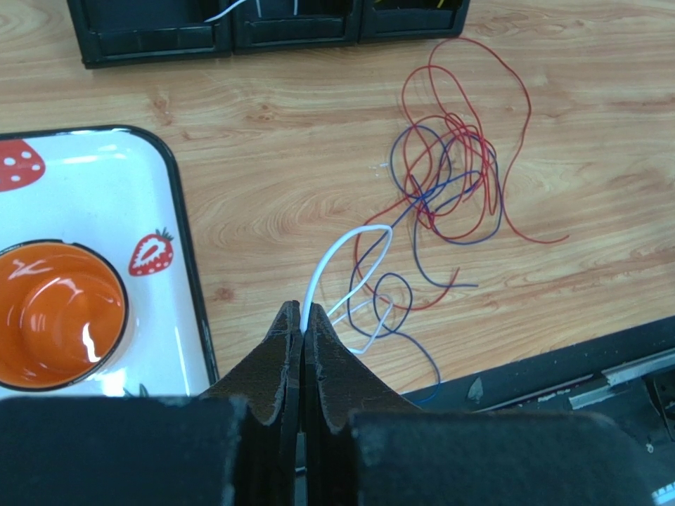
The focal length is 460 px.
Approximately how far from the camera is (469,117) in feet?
1.63

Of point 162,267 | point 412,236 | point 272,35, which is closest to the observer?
point 162,267

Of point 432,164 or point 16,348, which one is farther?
point 432,164

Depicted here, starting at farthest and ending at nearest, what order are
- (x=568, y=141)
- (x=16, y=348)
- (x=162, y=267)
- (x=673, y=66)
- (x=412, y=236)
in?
(x=673, y=66) → (x=568, y=141) → (x=412, y=236) → (x=162, y=267) → (x=16, y=348)

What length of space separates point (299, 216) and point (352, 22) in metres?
0.18

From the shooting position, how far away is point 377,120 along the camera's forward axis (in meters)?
0.46

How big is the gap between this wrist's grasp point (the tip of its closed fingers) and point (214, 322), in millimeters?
236

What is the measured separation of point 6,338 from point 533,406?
17.40 inches

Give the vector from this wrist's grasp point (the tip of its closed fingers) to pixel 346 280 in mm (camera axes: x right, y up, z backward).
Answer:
(19, -4, -262)

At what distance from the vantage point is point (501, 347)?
17.70 inches

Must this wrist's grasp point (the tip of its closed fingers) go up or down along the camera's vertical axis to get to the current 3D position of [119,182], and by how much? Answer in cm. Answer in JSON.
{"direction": "up", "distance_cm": 7.8}

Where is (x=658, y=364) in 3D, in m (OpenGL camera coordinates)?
(0.341, -0.119, -0.505)

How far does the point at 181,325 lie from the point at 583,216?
1.437 ft

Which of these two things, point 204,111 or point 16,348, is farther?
point 204,111

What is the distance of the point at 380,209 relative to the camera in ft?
1.43

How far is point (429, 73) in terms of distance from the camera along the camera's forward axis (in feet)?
1.60

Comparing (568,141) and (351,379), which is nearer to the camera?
(351,379)

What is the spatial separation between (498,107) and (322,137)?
0.21m

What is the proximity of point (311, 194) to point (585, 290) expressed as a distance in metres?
0.31

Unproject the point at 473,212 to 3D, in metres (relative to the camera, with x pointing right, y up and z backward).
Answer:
(0.136, 0.041, -0.472)

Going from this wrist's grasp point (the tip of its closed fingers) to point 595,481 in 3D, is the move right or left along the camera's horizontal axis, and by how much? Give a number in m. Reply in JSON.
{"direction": "right", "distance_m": 0.028}

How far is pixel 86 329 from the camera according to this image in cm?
31.8

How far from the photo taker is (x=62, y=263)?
279mm

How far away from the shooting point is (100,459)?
0.096 feet

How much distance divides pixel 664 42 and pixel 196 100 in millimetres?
622

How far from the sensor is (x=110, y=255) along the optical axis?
13.55 inches

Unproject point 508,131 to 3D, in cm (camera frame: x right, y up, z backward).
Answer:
(18.6, 13.3, -51.1)
